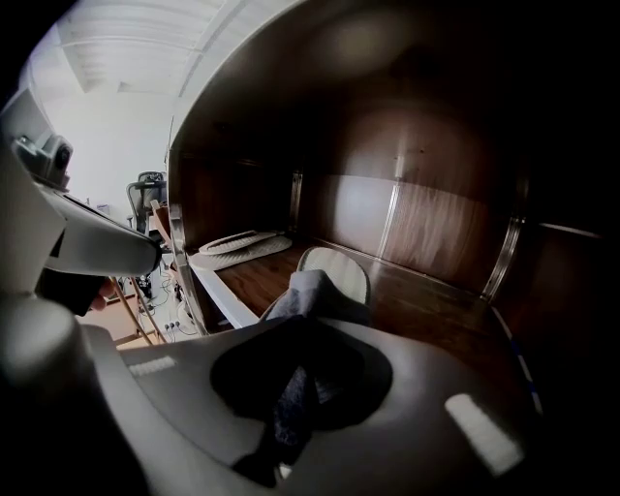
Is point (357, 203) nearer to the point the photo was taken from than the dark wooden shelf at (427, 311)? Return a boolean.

False

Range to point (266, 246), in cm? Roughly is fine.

36 cm

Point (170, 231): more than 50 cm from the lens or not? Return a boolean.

False

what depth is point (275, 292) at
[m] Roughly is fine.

0.22 m

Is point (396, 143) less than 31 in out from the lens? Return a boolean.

True

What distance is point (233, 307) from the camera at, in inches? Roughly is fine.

7 in

